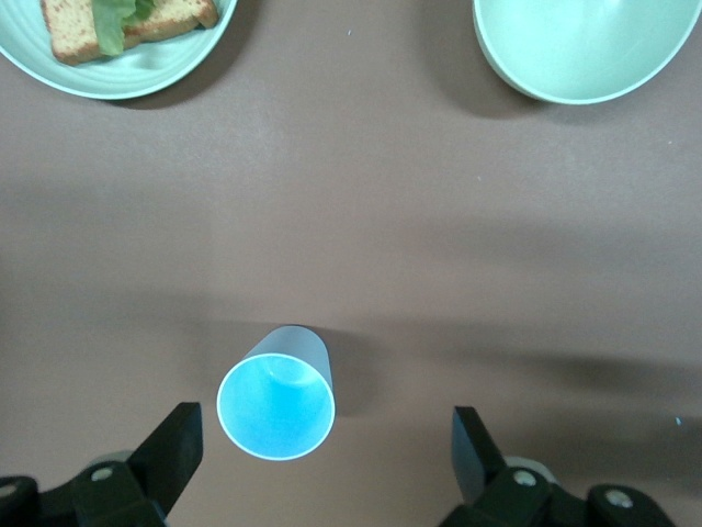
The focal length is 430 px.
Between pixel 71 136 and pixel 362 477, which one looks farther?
pixel 362 477

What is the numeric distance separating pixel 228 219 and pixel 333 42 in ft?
0.504

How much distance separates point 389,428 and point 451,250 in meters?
0.164

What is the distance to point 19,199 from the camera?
1.097 feet

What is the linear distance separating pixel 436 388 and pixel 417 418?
0.033 meters

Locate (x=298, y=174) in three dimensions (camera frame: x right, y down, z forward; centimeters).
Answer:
(-4.3, -7.2, 32.7)

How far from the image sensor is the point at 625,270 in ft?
1.108

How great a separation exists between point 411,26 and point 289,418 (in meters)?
0.301

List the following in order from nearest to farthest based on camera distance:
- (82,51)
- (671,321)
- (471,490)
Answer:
(471,490), (82,51), (671,321)

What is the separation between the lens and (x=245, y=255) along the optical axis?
0.341 metres

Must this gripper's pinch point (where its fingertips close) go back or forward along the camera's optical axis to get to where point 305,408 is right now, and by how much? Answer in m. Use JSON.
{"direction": "forward", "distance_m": 0.162}

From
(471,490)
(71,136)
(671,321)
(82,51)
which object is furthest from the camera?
(671,321)

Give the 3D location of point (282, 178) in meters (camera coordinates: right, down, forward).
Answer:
(-0.056, -0.069, 0.328)

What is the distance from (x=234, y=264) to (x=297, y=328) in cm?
7.3

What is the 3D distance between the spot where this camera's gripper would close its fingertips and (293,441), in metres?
0.148

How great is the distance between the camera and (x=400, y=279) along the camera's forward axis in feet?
1.124

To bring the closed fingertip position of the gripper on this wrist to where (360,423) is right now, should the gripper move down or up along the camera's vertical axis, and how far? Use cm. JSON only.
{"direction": "down", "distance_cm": 7.3}

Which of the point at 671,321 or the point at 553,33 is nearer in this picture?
the point at 553,33

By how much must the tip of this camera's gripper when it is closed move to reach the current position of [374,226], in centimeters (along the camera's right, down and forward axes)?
(2.6, -9.5, 17.0)

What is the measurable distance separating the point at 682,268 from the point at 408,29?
0.932ft

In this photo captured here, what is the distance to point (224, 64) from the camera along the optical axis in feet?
1.020

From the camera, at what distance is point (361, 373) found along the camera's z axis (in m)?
0.360

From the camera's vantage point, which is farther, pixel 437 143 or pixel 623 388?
pixel 623 388

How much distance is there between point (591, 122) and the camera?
31.5 cm

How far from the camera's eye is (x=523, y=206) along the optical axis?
1.079ft

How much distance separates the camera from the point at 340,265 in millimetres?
341

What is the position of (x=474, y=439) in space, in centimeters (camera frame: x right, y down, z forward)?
(3.6, 5.1, 12.6)
